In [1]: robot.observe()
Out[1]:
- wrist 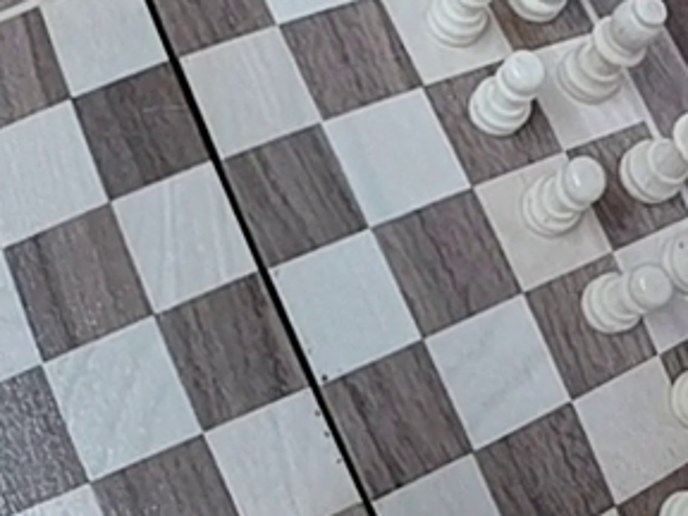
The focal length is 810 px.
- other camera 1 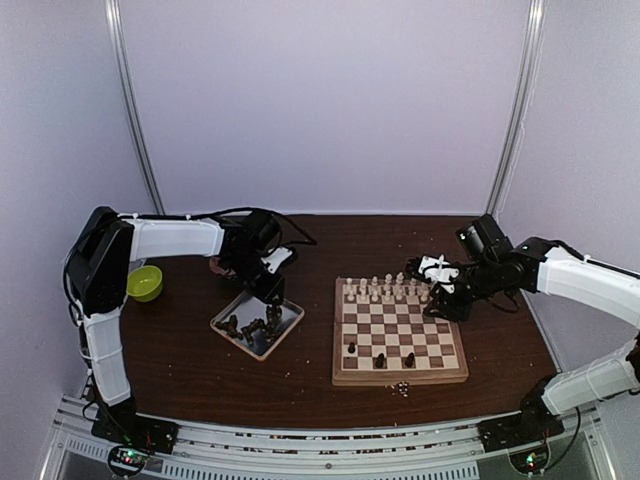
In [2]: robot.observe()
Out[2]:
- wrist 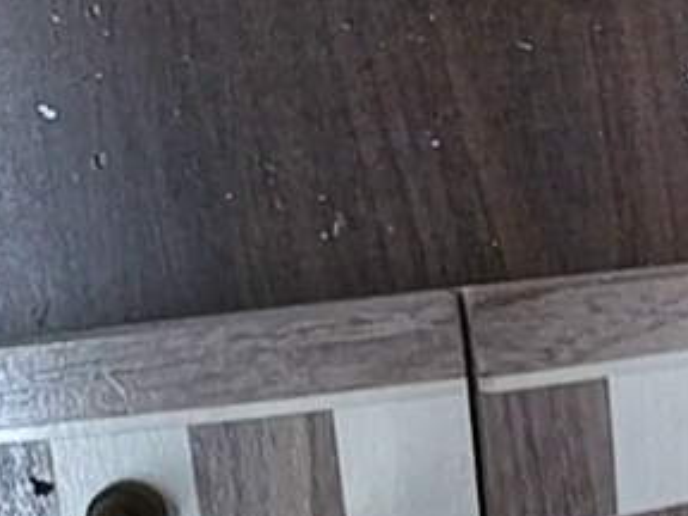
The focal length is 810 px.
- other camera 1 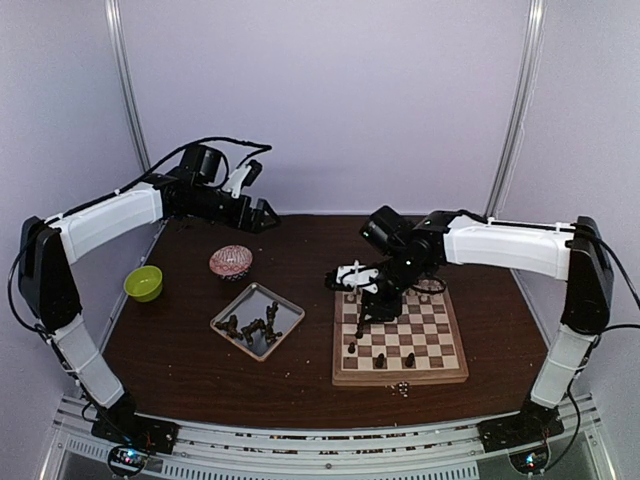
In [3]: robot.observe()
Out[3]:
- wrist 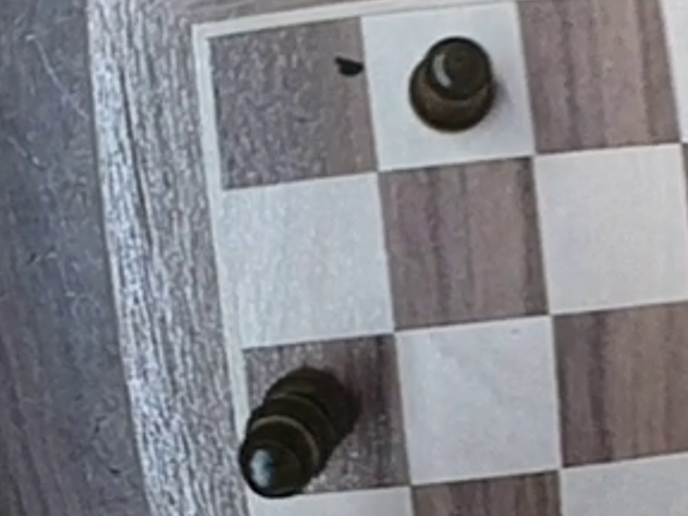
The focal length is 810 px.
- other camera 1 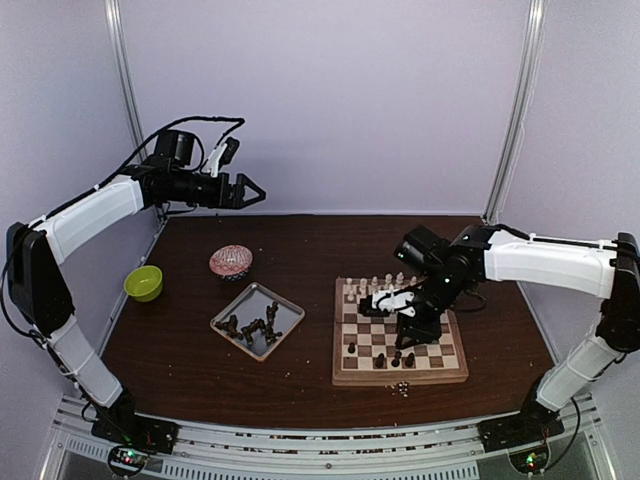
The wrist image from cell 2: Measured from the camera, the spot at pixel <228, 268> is 18.6 cm away.
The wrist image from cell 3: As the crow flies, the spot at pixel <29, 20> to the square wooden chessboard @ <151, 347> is 8.9 cm.
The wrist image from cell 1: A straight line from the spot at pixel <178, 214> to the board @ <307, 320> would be 4.1 cm long.
